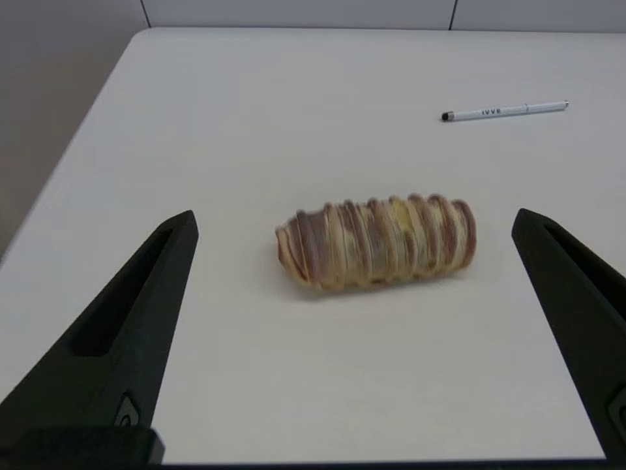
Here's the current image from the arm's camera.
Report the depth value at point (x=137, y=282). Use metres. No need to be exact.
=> about 0.09 metres
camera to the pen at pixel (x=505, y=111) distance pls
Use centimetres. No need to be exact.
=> about 44 centimetres
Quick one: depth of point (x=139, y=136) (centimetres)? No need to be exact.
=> about 43 centimetres
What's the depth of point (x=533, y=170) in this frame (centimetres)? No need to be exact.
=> about 39 centimetres
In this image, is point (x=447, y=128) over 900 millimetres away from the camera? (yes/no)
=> no
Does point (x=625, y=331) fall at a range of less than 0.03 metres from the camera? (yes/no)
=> no
